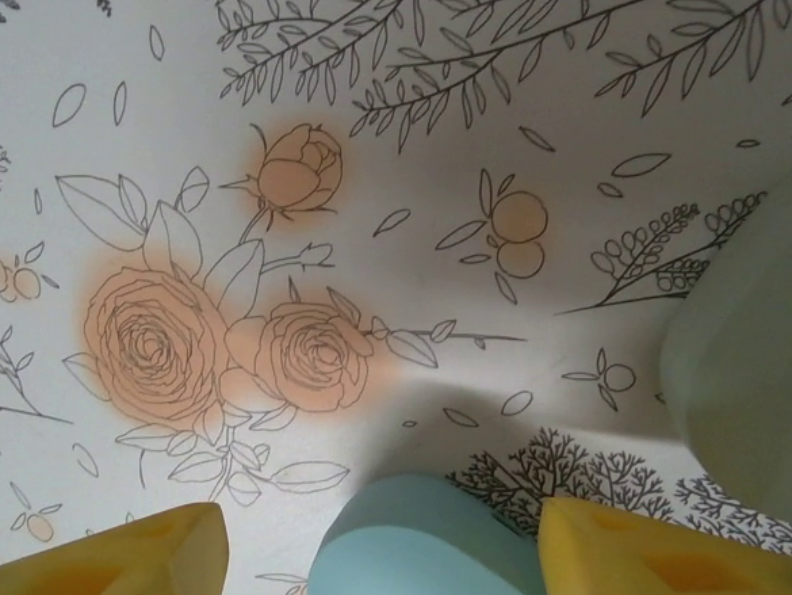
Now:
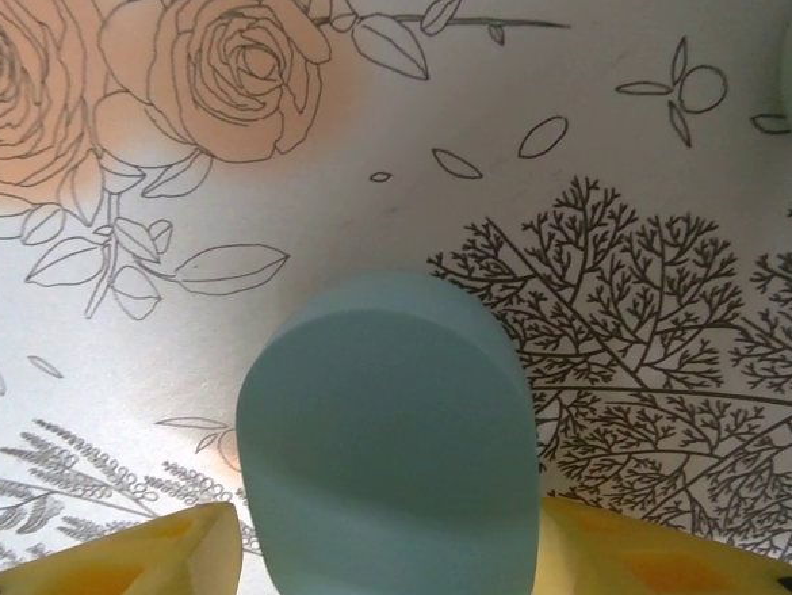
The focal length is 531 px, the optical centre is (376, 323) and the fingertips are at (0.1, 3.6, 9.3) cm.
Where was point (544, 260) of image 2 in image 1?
[527, 478]
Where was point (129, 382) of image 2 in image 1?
[237, 548]
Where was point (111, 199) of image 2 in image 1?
[229, 430]
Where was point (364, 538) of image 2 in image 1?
out of view
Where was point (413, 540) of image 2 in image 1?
out of view
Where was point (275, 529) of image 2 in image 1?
out of view
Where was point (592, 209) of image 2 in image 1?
[555, 447]
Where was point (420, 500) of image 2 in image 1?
out of view
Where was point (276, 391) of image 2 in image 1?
[342, 577]
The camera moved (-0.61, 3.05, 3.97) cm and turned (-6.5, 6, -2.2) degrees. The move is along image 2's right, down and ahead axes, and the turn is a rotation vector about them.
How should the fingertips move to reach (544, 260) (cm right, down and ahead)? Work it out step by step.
Match in image 1: (527, 478)
Lens distortion: small
Corrected for the turn = (527, 478) rotated by (6.5, -6, 2.2) degrees = (461, 416)
Parallax in y = 416 - 260 = 156 px
Pixels from centre = 416 - 323 = 93 px
Depth = (focal length * move down - pixels from centre * move ahead) / parallax = (531 * 3.05 - 93 * 3.97) / 156 = (1619.55 - 369.21) / 156 = 1250.34 / 156 = 8.0 cm
Right of the camera = (x - centre x) * depth / focal length = (544 - 376) * 8.0 / 531 = 2.5 cm
Down from the camera = (y - centre y) * depth / focal length = (260 - 323) * 8.0 / 531 = -0.9 cm
Offset = (right, down, depth) - fingertips = (2.5, -0.9, 8.0) - (0.1, 3.6, 9.3) = (2.4, -4.5, -1.3) cm
Would the fingertips close on that exact spot? no
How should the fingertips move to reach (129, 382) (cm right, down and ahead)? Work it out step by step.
Match in image 1: (237, 548)
Lens distortion: small
Corrected for the turn = (237, 548) rotated by (6.5, -6, 2.2) degrees = (175, 480)
Parallax in y = 480 - 382 = 98 px
Pixels from centre = 480 - 323 = 157 px
Depth = (focal length * move down - pixels from centre * move ahead) / parallax = (531 * 3.05 - 157 * 3.97) / 98 = (1619.55 - 623.29) / 98 = 996.26 / 98 = 10.2 cm
Right of the camera = (x - centre x) * depth / focal length = (129 - 376) * 10.2 / 531 = -4.7 cm
Down from the camera = (y - centre y) * depth / focal length = (382 - 323) * 10.2 / 531 = 1.1 cm
Offset = (right, down, depth) - fingertips = (-4.7, 1.1, 10.2) - (0.1, 3.6, 9.3) = (-4.8, -2.5, 0.9) cm
Would the fingertips close on that exact spot? no
